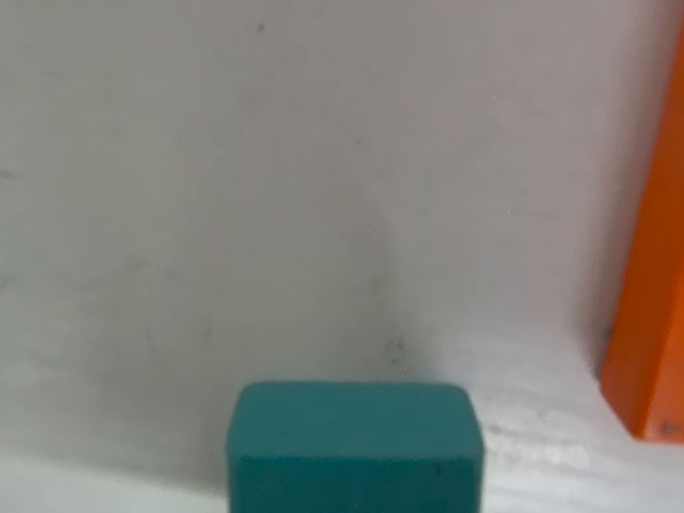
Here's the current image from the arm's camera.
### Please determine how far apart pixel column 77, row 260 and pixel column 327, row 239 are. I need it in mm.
36 millimetres.

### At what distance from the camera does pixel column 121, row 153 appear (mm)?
91 millimetres.

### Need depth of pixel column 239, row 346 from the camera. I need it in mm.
102 millimetres.

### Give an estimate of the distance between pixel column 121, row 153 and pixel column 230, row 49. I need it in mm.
20 millimetres.

